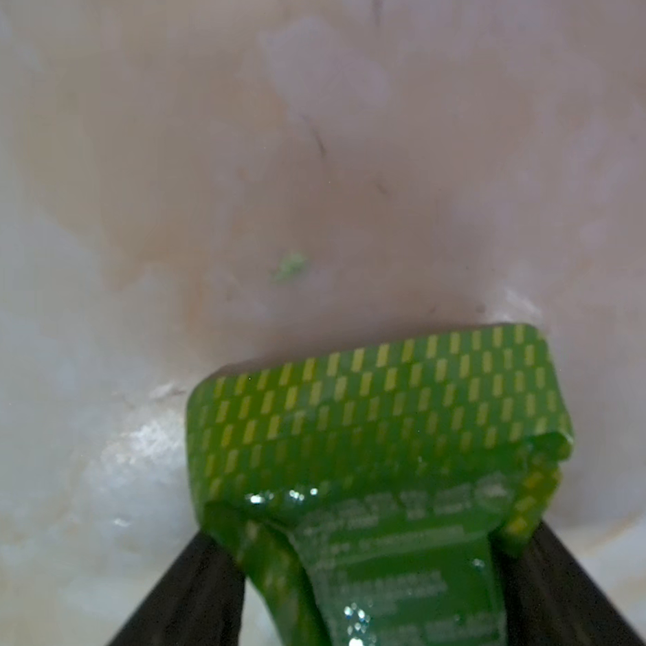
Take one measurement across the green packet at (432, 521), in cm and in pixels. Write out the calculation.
True size ~ 5.1 cm
Edges: (229, 550), (547, 505)
Apparent size = sqrt((547 - 229)**2 + (550 - 505)**2) = 321 px
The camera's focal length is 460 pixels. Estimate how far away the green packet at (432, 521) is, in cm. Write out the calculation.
Depth = focal length * true size / apparent size = 460 * 5.1 / 321 = 7.3 cm
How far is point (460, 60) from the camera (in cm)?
7.7
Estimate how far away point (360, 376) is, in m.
0.08
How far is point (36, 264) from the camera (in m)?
0.08
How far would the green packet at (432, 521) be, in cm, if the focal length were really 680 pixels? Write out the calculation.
Depth = focal length * true size / apparent size = 680 * 5.1 / 321 = 10.8 cm
